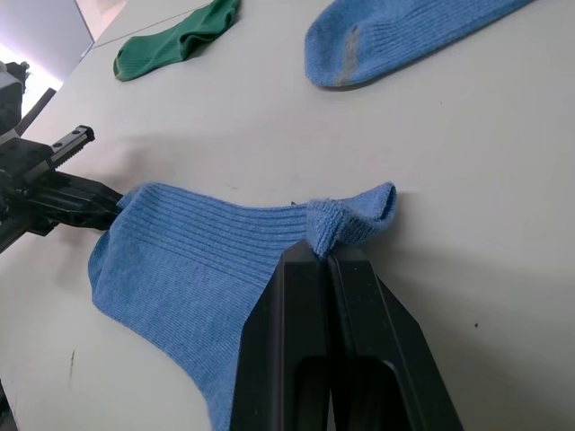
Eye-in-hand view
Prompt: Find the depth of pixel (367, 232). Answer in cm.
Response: 11.0 cm.

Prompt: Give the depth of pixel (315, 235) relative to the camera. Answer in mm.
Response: Maybe 88 mm.

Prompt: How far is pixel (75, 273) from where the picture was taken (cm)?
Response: Somewhere near 24.9 cm.

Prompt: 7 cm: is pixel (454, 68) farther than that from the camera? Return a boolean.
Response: True

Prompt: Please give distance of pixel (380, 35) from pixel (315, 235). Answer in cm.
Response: I get 14.5 cm.

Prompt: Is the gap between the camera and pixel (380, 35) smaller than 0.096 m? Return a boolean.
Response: False

